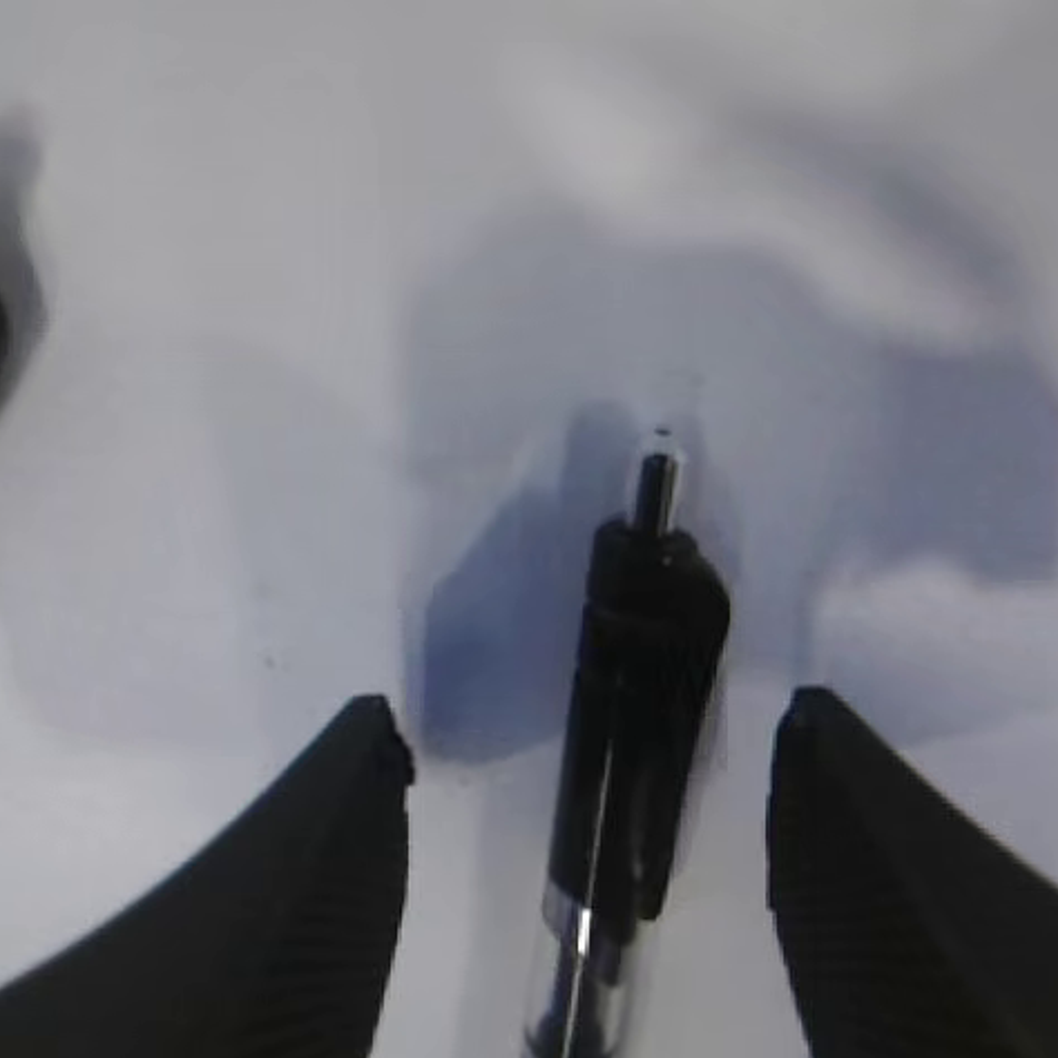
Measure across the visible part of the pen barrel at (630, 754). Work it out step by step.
Actual span ≈ 1.5 cm
Edge pixels: (563, 745), (695, 763)
Span in the image = sqrt((695 - 563)^2 + (763 - 745)^2) = 133 px
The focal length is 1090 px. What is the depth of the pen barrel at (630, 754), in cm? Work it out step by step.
Depth = focal length * actual span / span in the image = 1090 * 1.5 / 133 = 12.3 cm
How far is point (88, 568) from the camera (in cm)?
12.6
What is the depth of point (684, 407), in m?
0.119
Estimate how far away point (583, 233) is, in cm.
11.3
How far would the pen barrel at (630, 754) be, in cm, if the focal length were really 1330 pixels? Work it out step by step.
Depth = focal length * actual span / span in the image = 1330 * 1.5 / 133 = 15.0 cm
